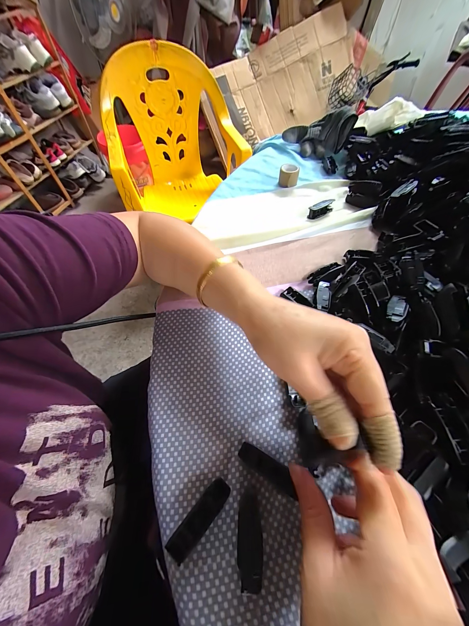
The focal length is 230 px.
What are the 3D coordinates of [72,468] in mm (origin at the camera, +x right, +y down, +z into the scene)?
(-141, 136, 198)

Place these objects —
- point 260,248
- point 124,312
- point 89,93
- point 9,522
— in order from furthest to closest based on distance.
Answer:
point 89,93 > point 124,312 > point 260,248 > point 9,522

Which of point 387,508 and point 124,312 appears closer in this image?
point 387,508

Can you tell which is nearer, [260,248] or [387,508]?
[387,508]

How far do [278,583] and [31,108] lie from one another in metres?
2.40

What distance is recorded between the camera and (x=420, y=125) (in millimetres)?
360

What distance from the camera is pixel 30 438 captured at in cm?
16.5

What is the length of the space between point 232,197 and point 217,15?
2.56 metres

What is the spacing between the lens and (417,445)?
17.9cm

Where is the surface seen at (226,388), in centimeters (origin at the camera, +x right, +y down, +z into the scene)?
(-0.8, 7.6, 22.9)

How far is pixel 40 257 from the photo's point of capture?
176 millimetres

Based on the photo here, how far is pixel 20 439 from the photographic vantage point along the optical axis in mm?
161

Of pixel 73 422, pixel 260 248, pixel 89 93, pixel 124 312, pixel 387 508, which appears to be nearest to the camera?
pixel 387 508

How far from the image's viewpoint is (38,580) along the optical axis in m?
0.16

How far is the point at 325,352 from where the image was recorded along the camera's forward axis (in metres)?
0.14

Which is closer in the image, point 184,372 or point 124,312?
point 184,372

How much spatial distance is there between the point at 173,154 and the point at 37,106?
1.12 metres

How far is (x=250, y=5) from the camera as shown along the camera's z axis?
1630 mm

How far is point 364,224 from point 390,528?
361 millimetres

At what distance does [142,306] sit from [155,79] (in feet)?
3.44

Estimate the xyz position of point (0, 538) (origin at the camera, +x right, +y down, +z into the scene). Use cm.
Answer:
(-14.7, 14.2, 14.3)

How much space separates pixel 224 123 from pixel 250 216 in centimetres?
95.9

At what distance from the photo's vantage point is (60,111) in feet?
5.04
